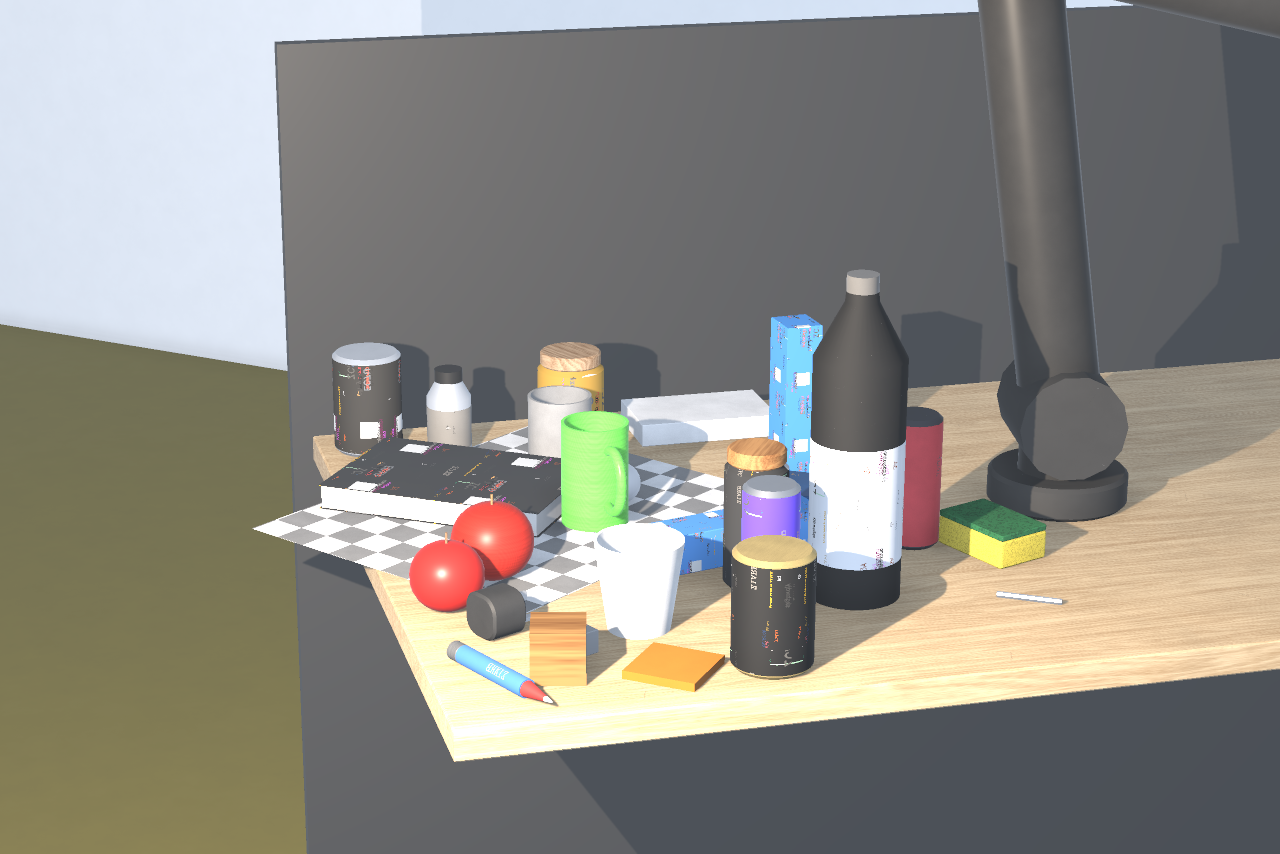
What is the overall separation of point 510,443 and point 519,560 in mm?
423

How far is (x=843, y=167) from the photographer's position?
3.08 m

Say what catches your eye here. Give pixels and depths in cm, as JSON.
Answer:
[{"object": "marker", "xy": [495, 671], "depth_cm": 226.1}, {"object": "can", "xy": [922, 478], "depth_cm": 255.2}]

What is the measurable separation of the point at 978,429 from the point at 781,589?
0.74m

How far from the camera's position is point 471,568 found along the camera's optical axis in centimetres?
239.8

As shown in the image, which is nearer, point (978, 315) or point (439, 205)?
point (439, 205)

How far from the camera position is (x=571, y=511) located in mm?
2624

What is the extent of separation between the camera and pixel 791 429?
8.911 ft

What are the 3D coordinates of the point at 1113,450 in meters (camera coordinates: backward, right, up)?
(-2.644, 0.478, -0.024)

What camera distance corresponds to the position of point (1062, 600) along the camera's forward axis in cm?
244.8

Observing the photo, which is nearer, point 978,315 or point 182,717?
point 978,315

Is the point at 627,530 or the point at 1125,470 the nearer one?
the point at 627,530

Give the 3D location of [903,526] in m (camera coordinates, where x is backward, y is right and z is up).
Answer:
(-2.570, 0.258, -0.098)

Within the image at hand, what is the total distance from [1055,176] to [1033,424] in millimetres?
251

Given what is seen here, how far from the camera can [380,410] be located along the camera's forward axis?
281.8 centimetres

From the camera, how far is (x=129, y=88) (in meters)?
5.72

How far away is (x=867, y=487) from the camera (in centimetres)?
239.4

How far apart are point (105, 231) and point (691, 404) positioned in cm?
320.8
